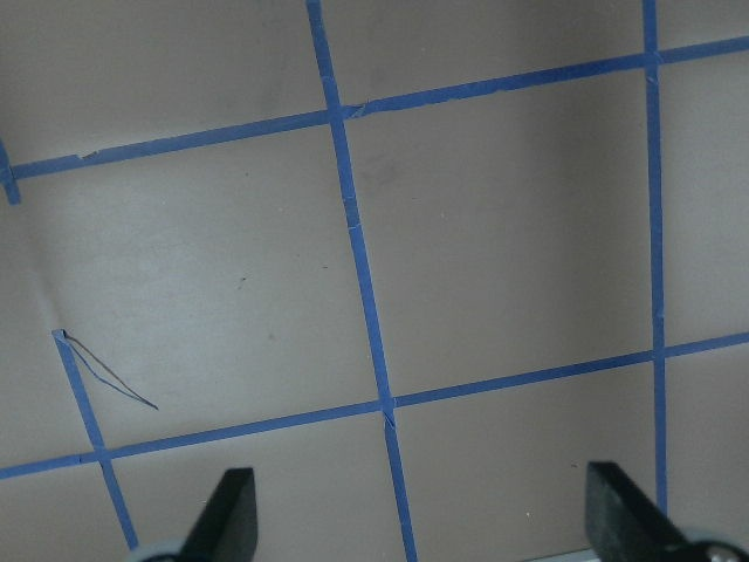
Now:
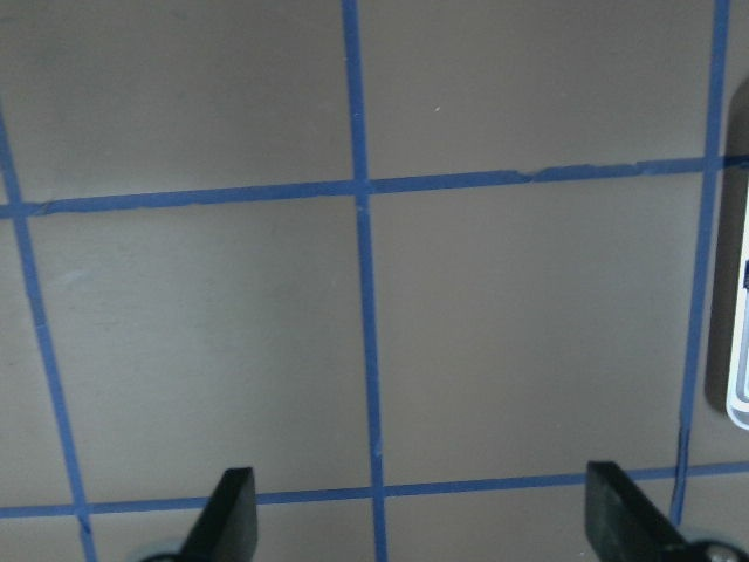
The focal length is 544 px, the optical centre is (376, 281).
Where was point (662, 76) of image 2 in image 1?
out of view
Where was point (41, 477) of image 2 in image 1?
[348, 377]
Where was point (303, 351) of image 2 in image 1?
[594, 224]
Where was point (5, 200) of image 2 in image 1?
[324, 105]
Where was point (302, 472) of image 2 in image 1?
[589, 343]
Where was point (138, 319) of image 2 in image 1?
[444, 209]
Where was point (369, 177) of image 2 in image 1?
[659, 48]
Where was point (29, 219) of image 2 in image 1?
[346, 122]
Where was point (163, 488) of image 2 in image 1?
[461, 375]
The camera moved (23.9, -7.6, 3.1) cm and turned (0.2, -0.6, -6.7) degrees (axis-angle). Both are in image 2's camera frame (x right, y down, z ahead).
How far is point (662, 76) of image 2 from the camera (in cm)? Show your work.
Match in image 1: out of view, so can't triangulate
Estimated depth ≈ 35.8 cm
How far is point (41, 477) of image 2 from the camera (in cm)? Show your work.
Match in image 1: (348, 377)
Lens distortion: small
Without the rotation = (348, 377) rotated by (-0.2, 0.6, 6.7) degrees = (343, 375)
Parallax in x = 343 - 41 = 302 px
Pixels from centre = 343 - 376 = -33 px
Depth = (focal length · move right - pixels from centre · move ahead) / parallax = (544 · 23.9 - (-33) · 3.1) / 302 = (13001.6 - (-102.3)) / 302 = 13103.9 / 302 = 43.4 cm
